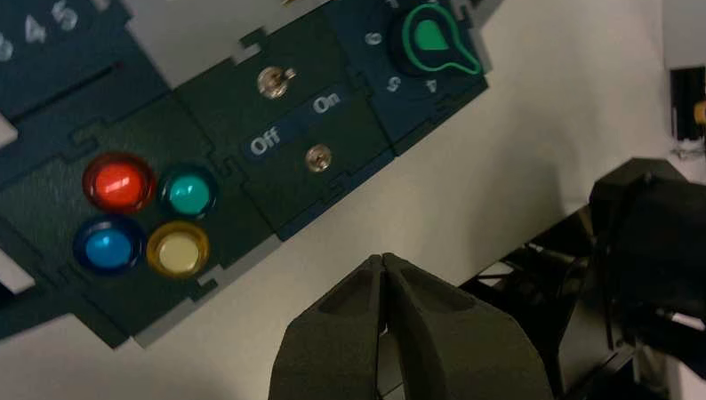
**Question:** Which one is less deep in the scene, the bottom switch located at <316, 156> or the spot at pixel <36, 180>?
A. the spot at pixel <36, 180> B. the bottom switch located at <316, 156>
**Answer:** A

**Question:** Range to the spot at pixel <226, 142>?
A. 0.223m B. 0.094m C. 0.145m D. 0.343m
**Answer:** A

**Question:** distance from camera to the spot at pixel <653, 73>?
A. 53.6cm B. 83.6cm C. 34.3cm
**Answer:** A

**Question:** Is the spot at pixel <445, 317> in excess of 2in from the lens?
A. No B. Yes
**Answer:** B

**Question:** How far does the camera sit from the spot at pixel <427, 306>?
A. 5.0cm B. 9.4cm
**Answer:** B

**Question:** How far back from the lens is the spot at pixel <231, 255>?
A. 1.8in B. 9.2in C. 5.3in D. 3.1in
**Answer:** B

